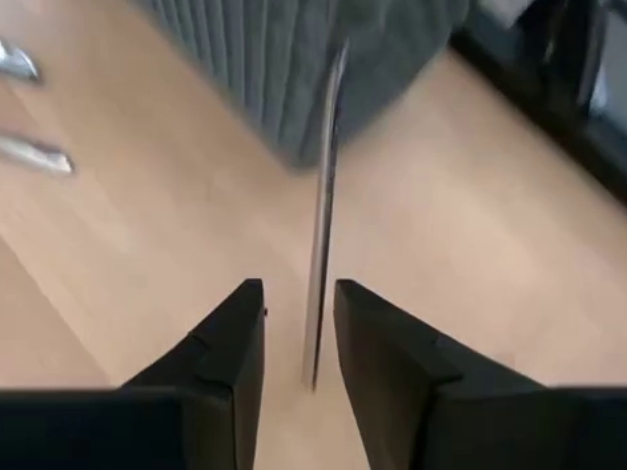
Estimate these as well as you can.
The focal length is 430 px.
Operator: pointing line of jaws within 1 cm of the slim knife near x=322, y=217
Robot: no
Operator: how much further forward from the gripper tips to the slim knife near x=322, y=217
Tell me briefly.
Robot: 10.5 cm or so.
